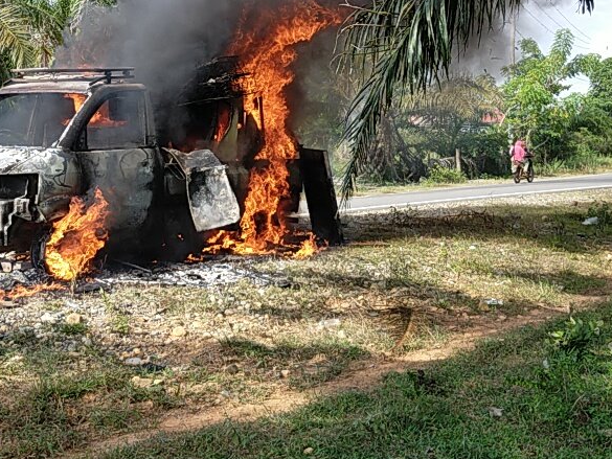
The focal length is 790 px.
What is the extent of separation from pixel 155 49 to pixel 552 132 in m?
25.7

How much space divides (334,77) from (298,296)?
477 centimetres

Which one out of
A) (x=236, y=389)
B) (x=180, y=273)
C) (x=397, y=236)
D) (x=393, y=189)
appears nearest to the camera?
(x=236, y=389)

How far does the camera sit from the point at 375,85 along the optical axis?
6.33m

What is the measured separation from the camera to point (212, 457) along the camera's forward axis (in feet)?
12.3

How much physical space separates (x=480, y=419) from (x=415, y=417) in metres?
0.35

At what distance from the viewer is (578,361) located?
4966 mm

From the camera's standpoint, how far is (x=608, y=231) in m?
12.0

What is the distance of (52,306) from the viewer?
20.6 feet

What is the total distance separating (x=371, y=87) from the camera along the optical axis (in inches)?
250

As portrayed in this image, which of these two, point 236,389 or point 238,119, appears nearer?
point 236,389

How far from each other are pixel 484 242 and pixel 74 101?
573 centimetres

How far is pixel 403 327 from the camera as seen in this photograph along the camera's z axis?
256 inches

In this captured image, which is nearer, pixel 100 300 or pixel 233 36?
pixel 100 300

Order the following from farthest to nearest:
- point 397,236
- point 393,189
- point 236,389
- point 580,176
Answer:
point 580,176, point 393,189, point 397,236, point 236,389

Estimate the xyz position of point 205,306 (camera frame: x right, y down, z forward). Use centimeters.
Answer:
(-85, 64, 662)

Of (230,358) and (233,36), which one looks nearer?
(230,358)

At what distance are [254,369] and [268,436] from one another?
127 cm

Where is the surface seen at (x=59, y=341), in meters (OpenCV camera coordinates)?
(-1.74, 0.78, 5.52)

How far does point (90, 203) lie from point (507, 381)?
3.99 m

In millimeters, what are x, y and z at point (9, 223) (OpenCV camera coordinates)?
(-2461, -53, 6428)

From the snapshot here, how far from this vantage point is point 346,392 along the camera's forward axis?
479 cm

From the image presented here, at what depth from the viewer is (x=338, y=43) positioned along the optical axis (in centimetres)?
912
